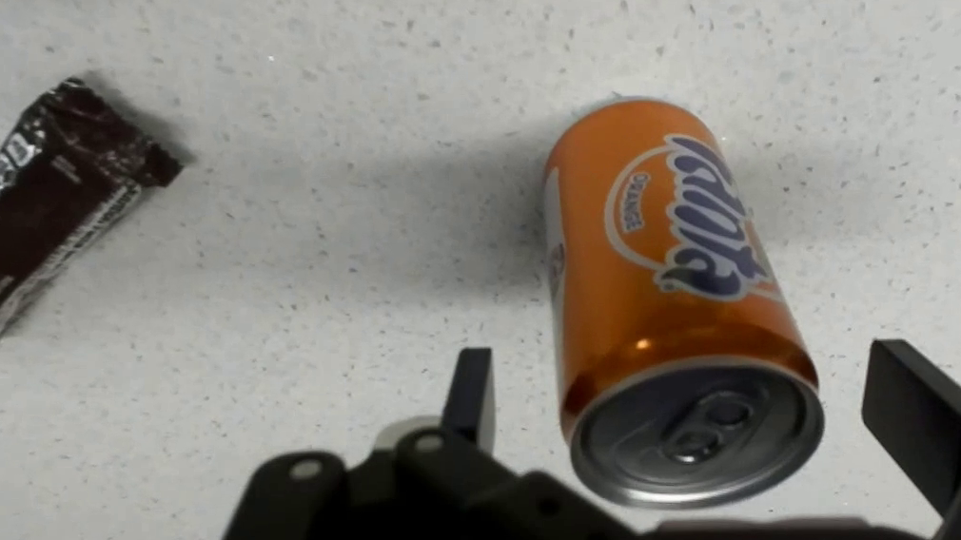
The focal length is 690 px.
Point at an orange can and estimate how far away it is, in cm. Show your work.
Pixel: (669, 233)
Opposite edges: (552, 311), (782, 295)
Span in the image = sqrt((782 - 552)^2 + (311 - 295)^2) = 231 px
Actual span ≈ 5.3 cm
Depth = focal length * actual span / span in the image = 690 * 5.3 / 231 = 15.8 cm
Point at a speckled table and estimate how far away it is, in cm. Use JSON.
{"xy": [336, 44], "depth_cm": 19.1}
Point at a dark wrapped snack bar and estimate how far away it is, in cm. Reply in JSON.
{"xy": [40, 206], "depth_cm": 19.3}
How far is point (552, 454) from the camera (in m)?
0.327
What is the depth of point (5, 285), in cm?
20.8
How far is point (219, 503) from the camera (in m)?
0.341
